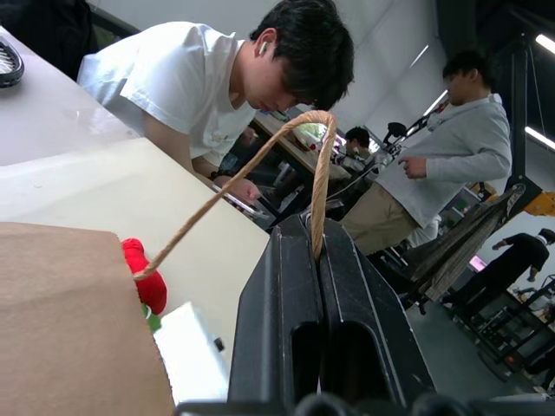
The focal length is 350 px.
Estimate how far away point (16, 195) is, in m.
0.324
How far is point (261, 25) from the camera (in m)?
0.730
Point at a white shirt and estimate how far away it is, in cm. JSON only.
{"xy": [168, 71], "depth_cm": 67.2}
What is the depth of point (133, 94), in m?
0.655
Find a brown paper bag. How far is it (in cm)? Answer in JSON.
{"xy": [80, 354], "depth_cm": 11.0}
